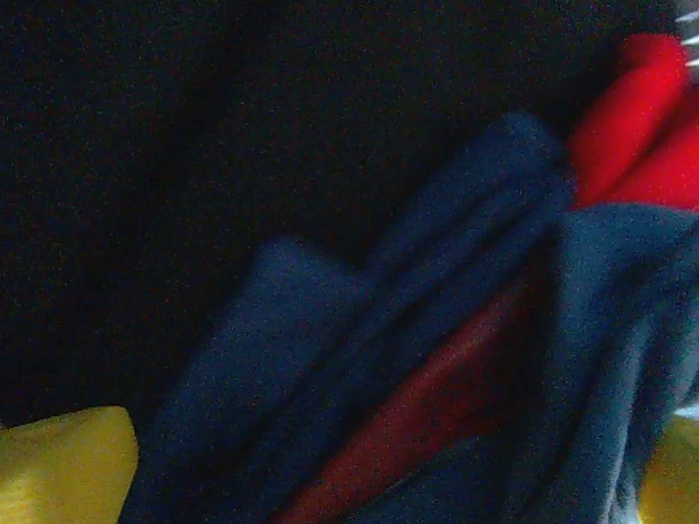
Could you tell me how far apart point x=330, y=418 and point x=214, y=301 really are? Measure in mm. 38
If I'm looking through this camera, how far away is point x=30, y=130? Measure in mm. 108
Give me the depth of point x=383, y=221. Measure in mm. 124
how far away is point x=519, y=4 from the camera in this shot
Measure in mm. 124
